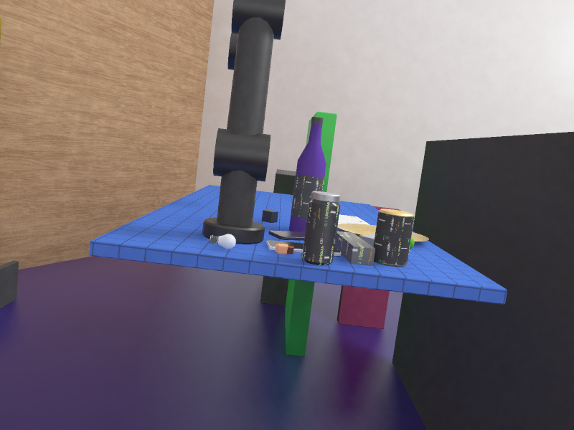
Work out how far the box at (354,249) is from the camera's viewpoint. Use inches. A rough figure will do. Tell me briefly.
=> Somewhere near 40 in.
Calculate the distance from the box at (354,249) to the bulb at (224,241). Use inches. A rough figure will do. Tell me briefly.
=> About 10 in.
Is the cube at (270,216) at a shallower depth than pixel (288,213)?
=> Yes.
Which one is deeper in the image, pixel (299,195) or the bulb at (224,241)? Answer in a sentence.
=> I think pixel (299,195).
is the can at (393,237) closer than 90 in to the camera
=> Yes.
